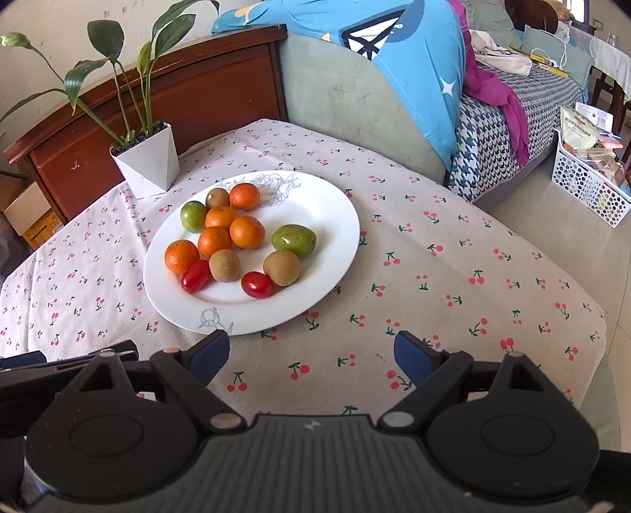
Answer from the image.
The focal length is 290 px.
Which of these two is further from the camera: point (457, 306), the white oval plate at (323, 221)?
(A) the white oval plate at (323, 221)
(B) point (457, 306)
(A)
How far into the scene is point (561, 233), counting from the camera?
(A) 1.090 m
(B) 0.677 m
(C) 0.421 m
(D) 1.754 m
(B)
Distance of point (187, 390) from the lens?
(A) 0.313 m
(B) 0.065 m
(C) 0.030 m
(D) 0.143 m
(B)
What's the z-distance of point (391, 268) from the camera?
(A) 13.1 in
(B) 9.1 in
(B)
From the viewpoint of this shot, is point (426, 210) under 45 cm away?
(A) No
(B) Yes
(B)
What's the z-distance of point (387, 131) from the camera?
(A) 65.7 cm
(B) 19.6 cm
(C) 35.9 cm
(C)
